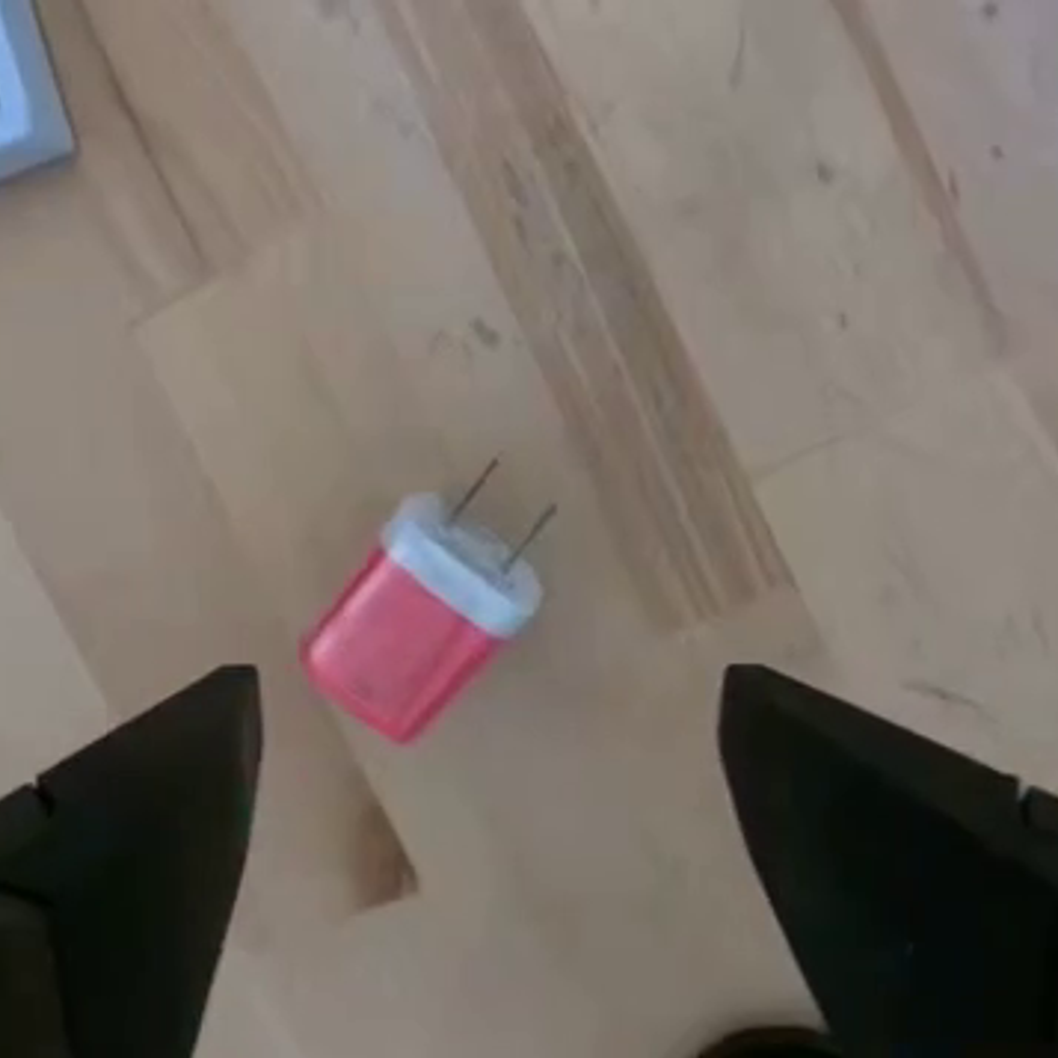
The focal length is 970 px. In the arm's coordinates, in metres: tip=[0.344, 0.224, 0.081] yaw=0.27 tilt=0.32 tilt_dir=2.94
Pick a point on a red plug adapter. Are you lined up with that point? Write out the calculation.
Red plug adapter: pixel (440, 597)
Going straight down, the gripper lands at: (568, 559)
Gap right in the image: about -0.018 m
Gap up in the image: about -0.001 m
Image right, in the arm's axes = (cos(yaw), sin(yaw)) = (cos(0.27), sin(0.27)) = (0.964, 0.267)
Image up, in the arm's axes = (-sin(yaw), cos(yaw)) = (-0.267, 0.964)
Move = gap right * image right + gap up * image up = -0.018 * (0.964, 0.267) + (-0.001) * (-0.267, 0.964) = (-0.017, -0.006) m
New position = tip + move = (0.344, 0.224) + (-0.017, -0.006) = (0.327, 0.218) m
Length of the move = sqrt((-0.017)^2 + (-0.006)^2) = 0.018 m
Lined up (within 0.02 m)? 0.018 < 0.02, so yes
